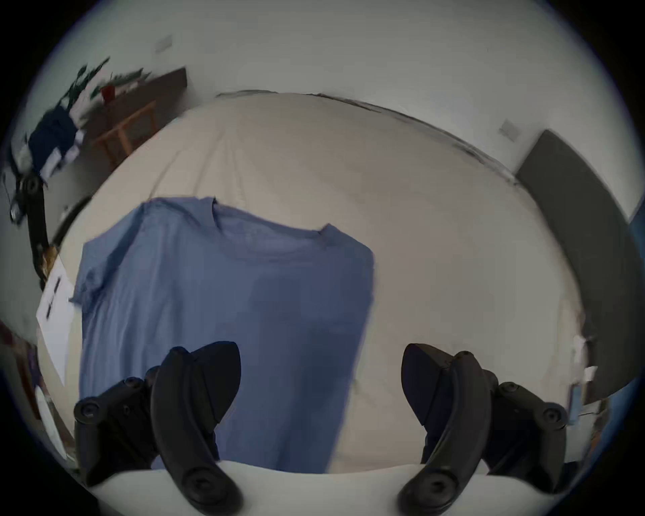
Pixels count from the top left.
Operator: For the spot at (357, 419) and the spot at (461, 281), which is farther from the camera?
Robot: The spot at (461, 281)
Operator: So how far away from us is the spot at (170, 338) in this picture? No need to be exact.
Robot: 165 mm
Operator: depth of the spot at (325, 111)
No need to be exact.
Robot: 570 mm
